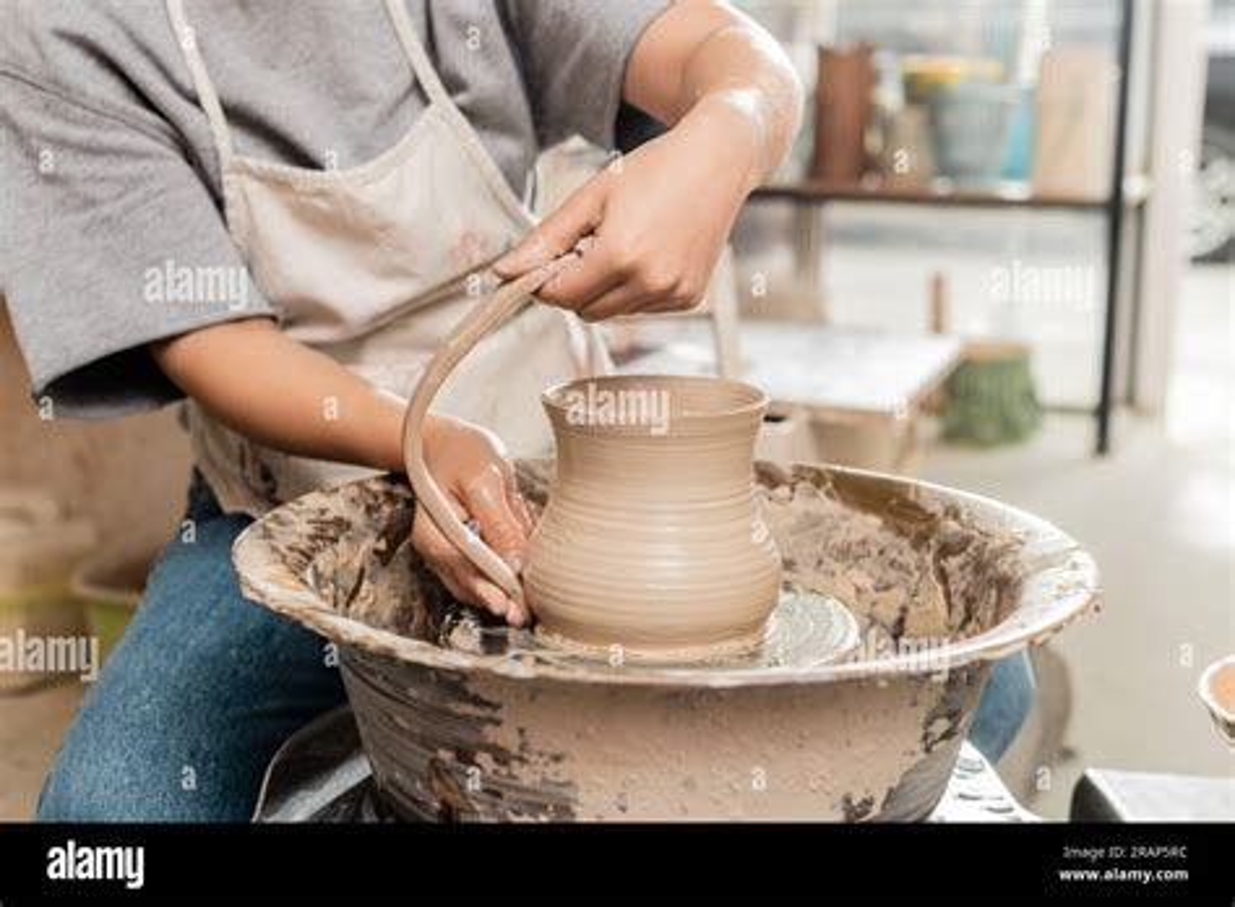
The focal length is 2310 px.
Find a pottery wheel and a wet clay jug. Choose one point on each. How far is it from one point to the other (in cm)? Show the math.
Pottery wheel: pixel (777, 645), depth ≈ 129.8 cm
Wet clay jug: pixel (629, 509), depth ≈ 125.2 cm
Offset across the image ≈ 11.4 cm
Depth offset = 129.8 - 125.2 = 4.6 cm
Straight-line distance = sqrt(offset across the image^2 + depth offset^2) = sqrt(11.4^2 + 4.6^2) = 12.3 cm
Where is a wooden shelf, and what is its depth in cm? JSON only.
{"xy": [944, 194], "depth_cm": 354.3}
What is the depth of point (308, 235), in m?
1.511
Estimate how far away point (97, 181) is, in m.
1.418
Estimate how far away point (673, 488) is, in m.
1.248
